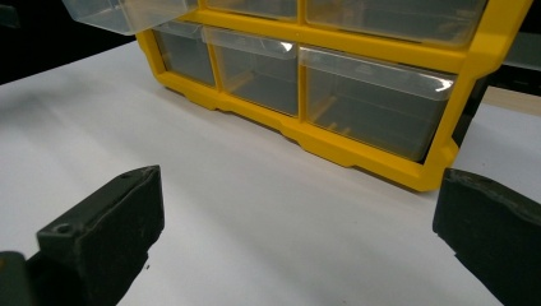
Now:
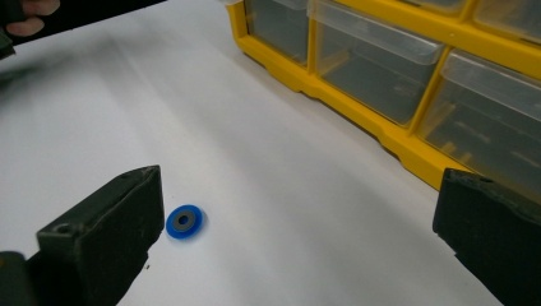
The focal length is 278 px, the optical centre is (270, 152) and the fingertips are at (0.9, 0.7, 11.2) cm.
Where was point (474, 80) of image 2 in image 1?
[318, 63]
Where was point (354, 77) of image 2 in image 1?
[257, 89]
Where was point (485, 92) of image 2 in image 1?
[329, 70]
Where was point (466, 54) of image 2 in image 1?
[310, 46]
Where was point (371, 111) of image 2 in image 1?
[271, 111]
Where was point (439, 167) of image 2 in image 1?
[330, 142]
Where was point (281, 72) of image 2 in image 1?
[196, 95]
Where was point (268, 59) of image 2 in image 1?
[185, 87]
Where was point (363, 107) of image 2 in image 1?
[264, 109]
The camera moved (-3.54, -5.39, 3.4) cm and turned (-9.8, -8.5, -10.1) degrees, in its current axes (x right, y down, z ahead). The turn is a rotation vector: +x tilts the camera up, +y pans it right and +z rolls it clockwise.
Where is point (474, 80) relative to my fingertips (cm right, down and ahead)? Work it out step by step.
In image 1: (318, 63)
Lens distortion: small
With the camera's turn undone = (318, 63) rotated by (9.8, 8.5, 10.1) degrees = (389, 17)
Parallax in x = 389 - 474 = -85 px
Pixels from centre = 389 - 270 = 119 px
Depth = (focal length * move right - pixels from centre * move ahead) / parallax = (278 * (-3.54) - 119 * 3.4) / (-85) = (-984.12 - 404.6) / (-85) = -1388.72 / (-85) = 16.3 cm
Right of the camera: about 12.1 cm
Down from the camera: about -4.3 cm
Offset = (right, down, depth) - fingertips = (12.1, -4.3, 16.3) - (0.9, 0.7, 11.2) = (11.2, -5.0, 5.1) cm
Between the fingers? no
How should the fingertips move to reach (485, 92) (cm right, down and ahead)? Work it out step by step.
In image 1: (329, 70)
Lens distortion: small
With the camera's turn undone = (329, 70) rotated by (9.8, 8.5, 10.1) degrees = (399, 27)
Parallax in x = 399 - 485 = -86 px
Pixels from centre = 399 - 270 = 129 px
Depth = (focal length * move right - pixels from centre * move ahead) / parallax = (278 * (-3.54) - 129 * 3.4) / (-86) = (-984.12 - 438.6) / (-86) = -1422.72 / (-86) = 16.5 cm
Right of the camera = (x - centre x) * depth / focal length = (485 - 270) * 16.5 / 278 = 12.8 cm
Down from the camera = (y - centre y) * depth / focal length = (92 - 152) * 16.5 / 278 = -3.6 cm
Offset = (right, down, depth) - fingertips = (12.8, -3.6, 16.5) - (0.9, 0.7, 11.2) = (11.9, -4.3, 5.3) cm
Between the fingers? no
